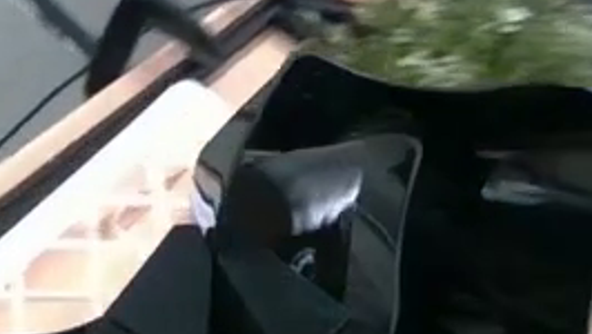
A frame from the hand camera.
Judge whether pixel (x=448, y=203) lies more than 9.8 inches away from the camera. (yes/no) no
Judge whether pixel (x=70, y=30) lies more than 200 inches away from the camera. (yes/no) no
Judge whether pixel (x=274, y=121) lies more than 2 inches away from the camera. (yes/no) yes
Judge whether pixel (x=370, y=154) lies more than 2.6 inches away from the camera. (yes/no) yes
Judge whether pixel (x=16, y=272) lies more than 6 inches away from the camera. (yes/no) yes
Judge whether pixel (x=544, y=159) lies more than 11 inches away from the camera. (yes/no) no
